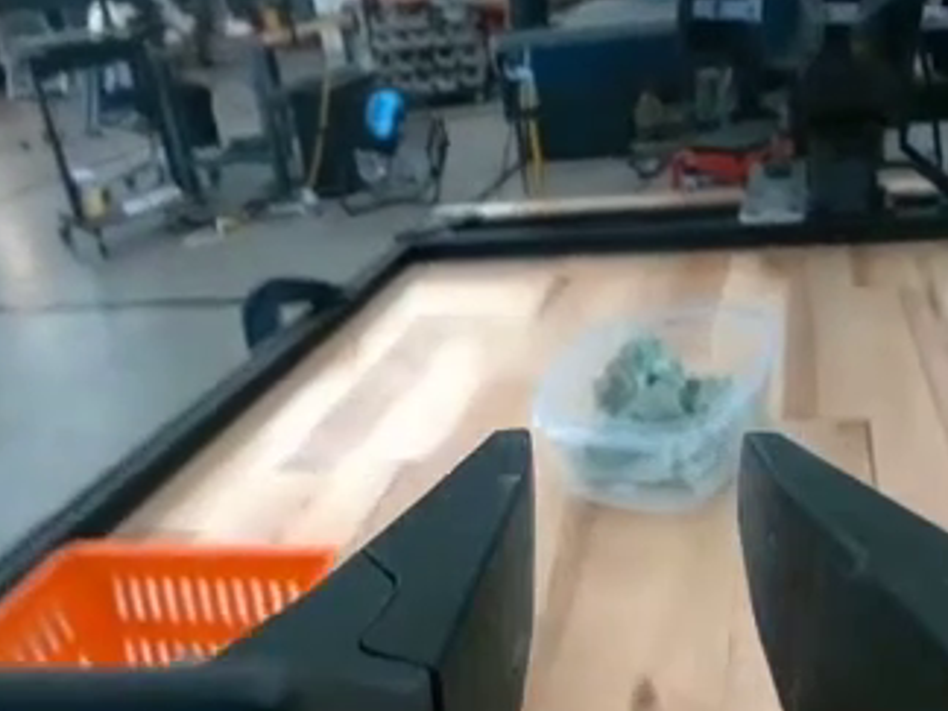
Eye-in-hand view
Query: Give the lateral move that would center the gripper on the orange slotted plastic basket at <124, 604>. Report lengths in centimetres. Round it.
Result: left by 15
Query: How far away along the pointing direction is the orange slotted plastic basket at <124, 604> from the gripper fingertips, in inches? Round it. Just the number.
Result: 6
